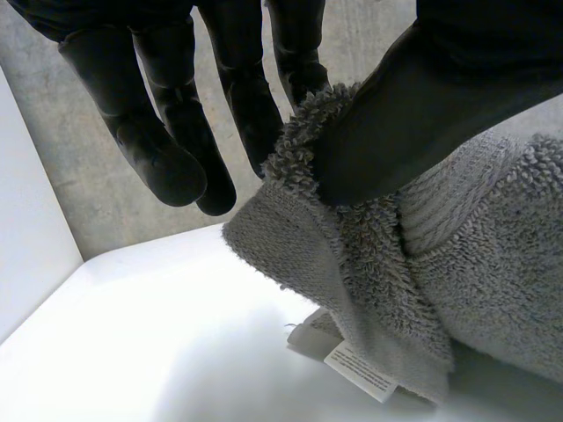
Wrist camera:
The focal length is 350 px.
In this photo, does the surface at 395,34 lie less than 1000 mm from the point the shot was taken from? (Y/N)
Y
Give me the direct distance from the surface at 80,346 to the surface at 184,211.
325 mm
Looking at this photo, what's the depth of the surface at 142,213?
627 mm
